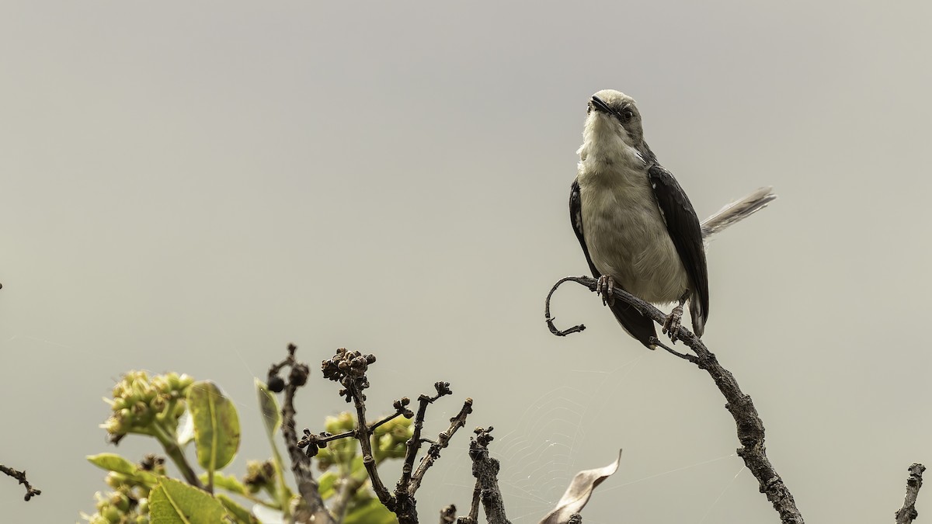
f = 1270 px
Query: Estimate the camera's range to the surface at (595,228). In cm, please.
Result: 74.5cm
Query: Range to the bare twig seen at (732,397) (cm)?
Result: 50.5cm
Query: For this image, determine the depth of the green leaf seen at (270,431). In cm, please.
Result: 37.4cm
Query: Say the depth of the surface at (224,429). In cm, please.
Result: 38.7cm
